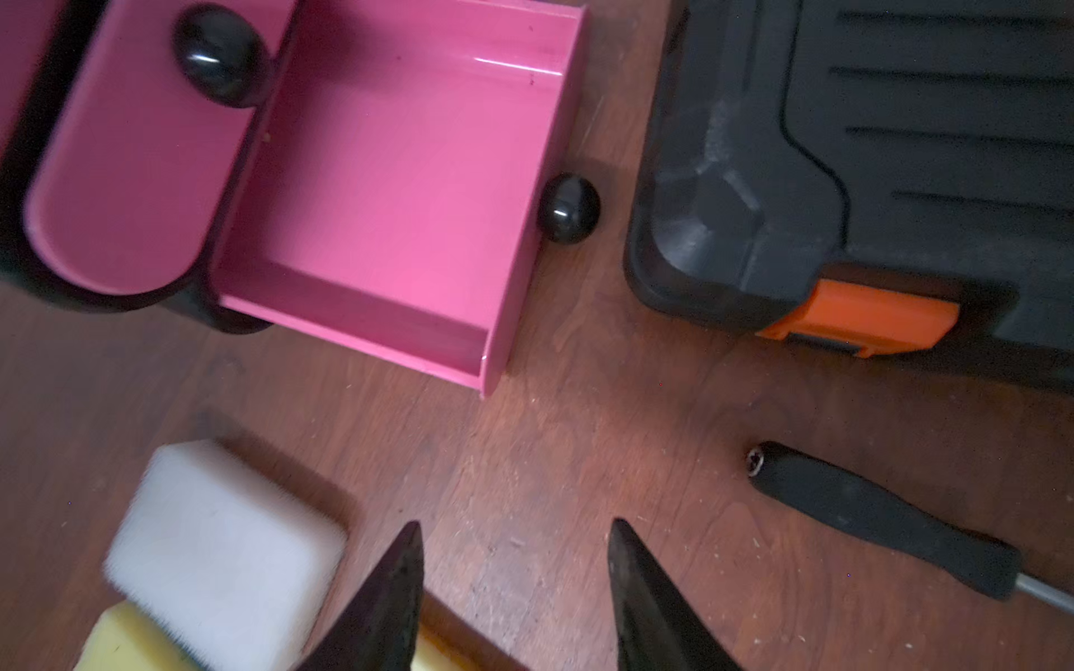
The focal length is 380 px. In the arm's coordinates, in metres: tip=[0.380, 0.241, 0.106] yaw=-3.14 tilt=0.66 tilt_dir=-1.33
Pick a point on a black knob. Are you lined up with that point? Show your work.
Black knob: at (568, 213)
Spot straight below the gripper: (553, 473)
Error right in the picture ≈ 0.011 m
Error up in the picture ≈ 0.112 m
Picture right, in the arm's axes = (cos(yaw), sin(yaw)) = (cos(-3.14), sin(-3.14)) = (-1.000, -0.002)
Picture up, in the arm's axes = (-sin(yaw), cos(yaw)) = (0.002, -1.000)
Move = error right × picture right + error up × picture up = 0.011 × (-1.000, -0.002) + 0.112 × (0.002, -1.000) = (-0.011, -0.112) m
New position = tip + move = (0.380, 0.241) + (-0.011, -0.112) = (0.369, 0.129) m
Distance to move = √((-0.011)² + (-0.112)²) = 0.113 m
Lined up (within 0.02 m)? 0.113 ≥ 0.02, so no
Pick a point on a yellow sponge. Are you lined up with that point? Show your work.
Yellow sponge: at (128, 644)
Spot straight below the gripper: (553, 473)
Error right in the picture ≈ -0.216 m
Error up in the picture ≈ -0.085 m
Picture right, in the arm's axes = (cos(yaw), sin(yaw)) = (cos(-3.14), sin(-3.14)) = (-1.000, -0.002)
Picture up, in the arm's axes = (-sin(yaw), cos(yaw)) = (0.002, -1.000)
Move = error right × picture right + error up × picture up = -0.216 × (-1.000, -0.002) + (-0.085) × (0.002, -1.000) = (0.216, 0.085) m
New position = tip + move = (0.380, 0.241) + (0.216, 0.085) = (0.596, 0.326) m
Distance to move = √(0.216² + 0.085²) = 0.232 m
Lined up (within 0.02 m)? 0.232 ≥ 0.02, so no
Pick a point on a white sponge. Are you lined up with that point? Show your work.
White sponge: at (225, 555)
Spot straight below the gripper: (553, 473)
Error right in the picture ≈ -0.166 m
Error up in the picture ≈ -0.042 m
Picture right, in the arm's axes = (cos(yaw), sin(yaw)) = (cos(-3.14), sin(-3.14)) = (-1.000, -0.002)
Picture up, in the arm's axes = (-sin(yaw), cos(yaw)) = (0.002, -1.000)
Move = error right × picture right + error up × picture up = -0.166 × (-1.000, -0.002) + (-0.042) × (0.002, -1.000) = (0.166, 0.042) m
New position = tip + move = (0.380, 0.241) + (0.166, 0.042) = (0.546, 0.283) m
Distance to move = √(0.166² + 0.042²) = 0.171 m
Lined up (within 0.02 m)? 0.171 ≥ 0.02, so no
